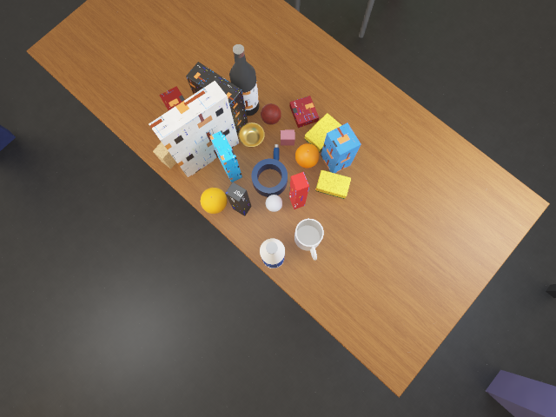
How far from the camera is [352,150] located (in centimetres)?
110.9

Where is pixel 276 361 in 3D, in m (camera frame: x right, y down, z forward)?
(-0.006, 0.708, 1.812)

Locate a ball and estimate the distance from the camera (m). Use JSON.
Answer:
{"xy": [270, 114], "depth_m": 1.236}

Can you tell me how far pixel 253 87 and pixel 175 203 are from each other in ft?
3.298

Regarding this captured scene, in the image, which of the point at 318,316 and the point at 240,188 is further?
the point at 318,316

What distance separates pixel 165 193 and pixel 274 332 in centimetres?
87.7

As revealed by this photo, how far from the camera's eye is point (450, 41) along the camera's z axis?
220.1cm

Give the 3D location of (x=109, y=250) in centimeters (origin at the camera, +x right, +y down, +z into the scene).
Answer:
(-83.4, 20.8, 193.9)

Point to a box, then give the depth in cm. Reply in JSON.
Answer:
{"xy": [238, 199], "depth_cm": 104.5}

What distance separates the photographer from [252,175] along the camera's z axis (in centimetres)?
120.5

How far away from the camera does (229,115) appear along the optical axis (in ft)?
3.567

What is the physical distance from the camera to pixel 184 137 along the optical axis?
1.028 meters

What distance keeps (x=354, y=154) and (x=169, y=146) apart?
522 millimetres

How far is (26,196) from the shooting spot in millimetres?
2007

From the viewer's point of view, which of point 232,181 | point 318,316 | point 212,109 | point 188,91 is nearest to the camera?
point 212,109

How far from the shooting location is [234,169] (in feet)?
3.797

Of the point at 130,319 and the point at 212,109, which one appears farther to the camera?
the point at 130,319

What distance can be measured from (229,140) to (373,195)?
48.0 centimetres

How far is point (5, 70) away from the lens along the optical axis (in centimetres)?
217.8
